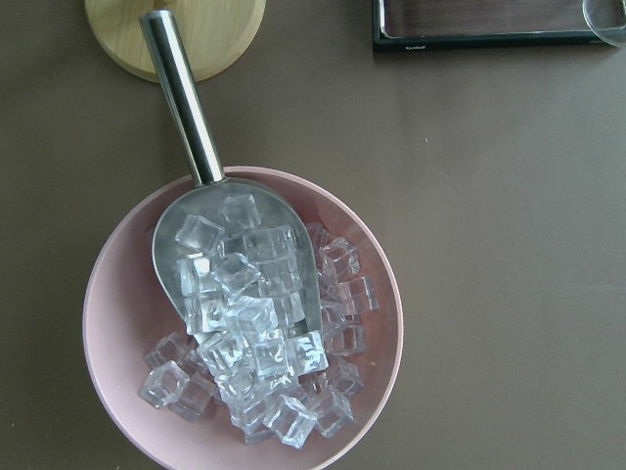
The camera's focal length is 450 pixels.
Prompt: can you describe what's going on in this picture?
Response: a pink bowl holding clear ice-like cubes sits on a brownish surface, with a scoop resting inside it and some cubes on the scoop. a round, light-coloured object is partly visible at the top left, and part of a dark-edged tray or box is at the top right.

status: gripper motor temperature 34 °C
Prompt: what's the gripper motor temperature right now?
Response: the gripper motor is at 34 °c.

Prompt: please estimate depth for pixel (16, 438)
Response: 15.0 in

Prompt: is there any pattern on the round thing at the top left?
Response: yes, it has a light wood grain pattern.

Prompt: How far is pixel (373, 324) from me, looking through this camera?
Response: 12.6 in

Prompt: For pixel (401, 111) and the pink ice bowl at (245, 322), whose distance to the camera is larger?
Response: pixel (401, 111)

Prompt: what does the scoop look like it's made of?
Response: shiny metal, probably stainless steel

